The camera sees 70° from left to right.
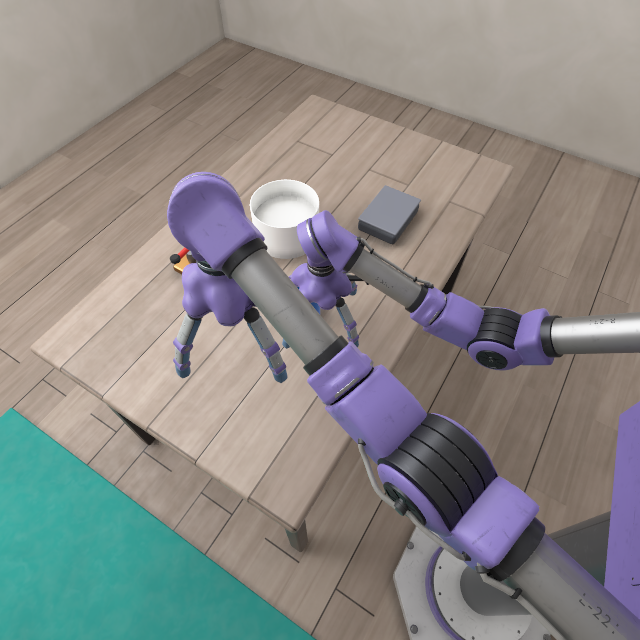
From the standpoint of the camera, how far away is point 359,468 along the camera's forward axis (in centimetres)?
181.2

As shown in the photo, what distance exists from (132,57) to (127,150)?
2.267 ft

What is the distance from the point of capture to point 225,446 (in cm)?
106.9

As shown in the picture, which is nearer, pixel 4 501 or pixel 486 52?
pixel 4 501

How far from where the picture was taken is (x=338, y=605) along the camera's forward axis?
1561 millimetres

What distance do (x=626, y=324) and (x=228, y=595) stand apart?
4.867 ft

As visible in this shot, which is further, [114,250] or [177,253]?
[114,250]

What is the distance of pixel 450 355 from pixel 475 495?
5.485 ft

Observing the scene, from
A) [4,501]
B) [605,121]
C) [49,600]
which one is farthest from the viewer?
[605,121]

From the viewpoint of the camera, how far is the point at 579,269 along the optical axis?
236.9cm

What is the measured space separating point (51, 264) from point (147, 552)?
154.6 centimetres

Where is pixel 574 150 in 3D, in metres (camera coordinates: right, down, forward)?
(1.575, -1.049, 2.848)

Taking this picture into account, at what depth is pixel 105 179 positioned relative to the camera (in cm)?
273.7

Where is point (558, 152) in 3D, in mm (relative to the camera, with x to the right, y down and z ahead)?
(1497, -1051, 2887)

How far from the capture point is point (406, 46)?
294.3 centimetres

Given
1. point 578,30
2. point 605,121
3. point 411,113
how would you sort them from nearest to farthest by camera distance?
point 578,30 → point 605,121 → point 411,113

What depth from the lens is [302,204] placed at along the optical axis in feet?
4.623

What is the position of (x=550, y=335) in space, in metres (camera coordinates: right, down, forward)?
(0.399, 0.027, 0.797)

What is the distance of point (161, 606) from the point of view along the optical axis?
1.546m

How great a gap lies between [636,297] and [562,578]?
230.2cm

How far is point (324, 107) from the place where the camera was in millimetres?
1809

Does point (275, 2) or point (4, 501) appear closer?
point (4, 501)

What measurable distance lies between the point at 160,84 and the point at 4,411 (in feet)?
8.147
